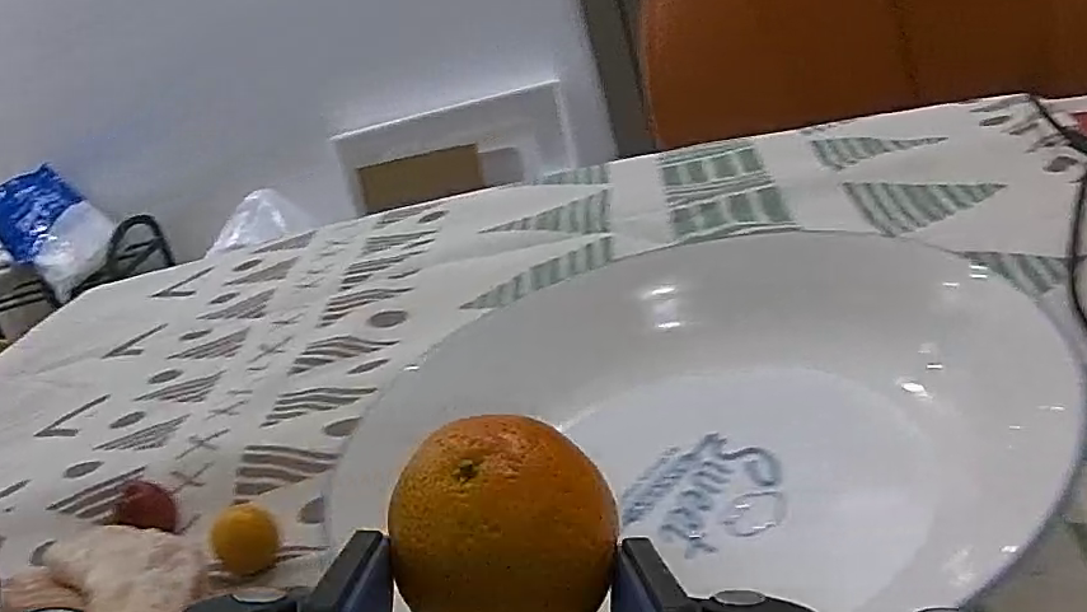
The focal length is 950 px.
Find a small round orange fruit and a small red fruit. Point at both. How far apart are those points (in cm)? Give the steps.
Small round orange fruit: at (497, 512), depth ≈ 13.3 cm
Small red fruit: at (145, 507), depth ≈ 33.7 cm
Offset across the image ≈ 14.2 cm
Depth offset = 33.7 - 13.3 = 20.4 cm
Distance = √(offset across the image² + depth offset²) = √(14.2² + 20.4²) = 24.9 cm
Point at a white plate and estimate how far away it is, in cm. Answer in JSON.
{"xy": [851, 426], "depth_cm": 27.5}
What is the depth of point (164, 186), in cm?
201.3
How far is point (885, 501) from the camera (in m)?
0.243
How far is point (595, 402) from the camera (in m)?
0.323
